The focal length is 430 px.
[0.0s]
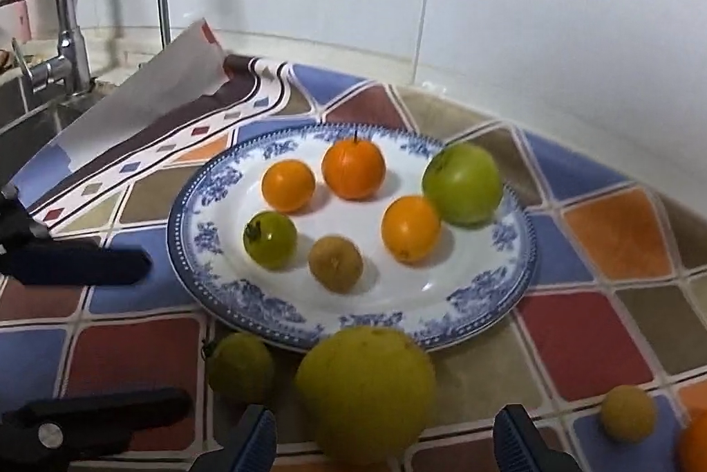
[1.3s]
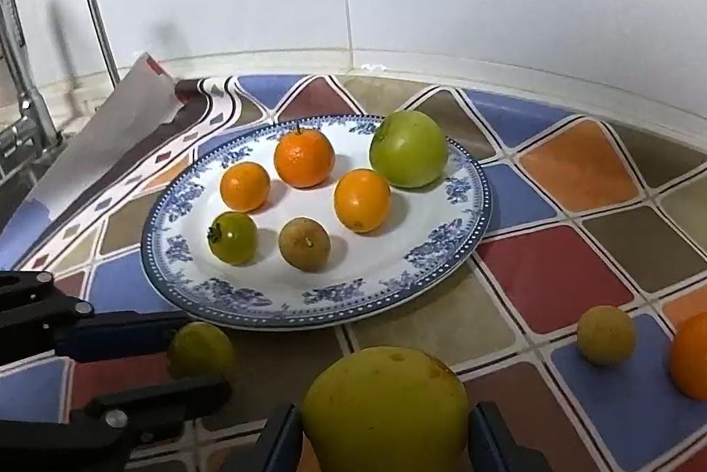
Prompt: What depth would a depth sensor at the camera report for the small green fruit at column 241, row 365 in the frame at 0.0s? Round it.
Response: 6 in

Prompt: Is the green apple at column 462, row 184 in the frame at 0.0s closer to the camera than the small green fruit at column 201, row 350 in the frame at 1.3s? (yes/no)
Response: no

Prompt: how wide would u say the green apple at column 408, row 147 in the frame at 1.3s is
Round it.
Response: 2 in

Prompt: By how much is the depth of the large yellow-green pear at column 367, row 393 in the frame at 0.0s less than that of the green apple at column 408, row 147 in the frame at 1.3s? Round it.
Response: 4 in

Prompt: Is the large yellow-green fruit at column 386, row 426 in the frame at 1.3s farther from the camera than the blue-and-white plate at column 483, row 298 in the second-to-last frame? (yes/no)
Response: no

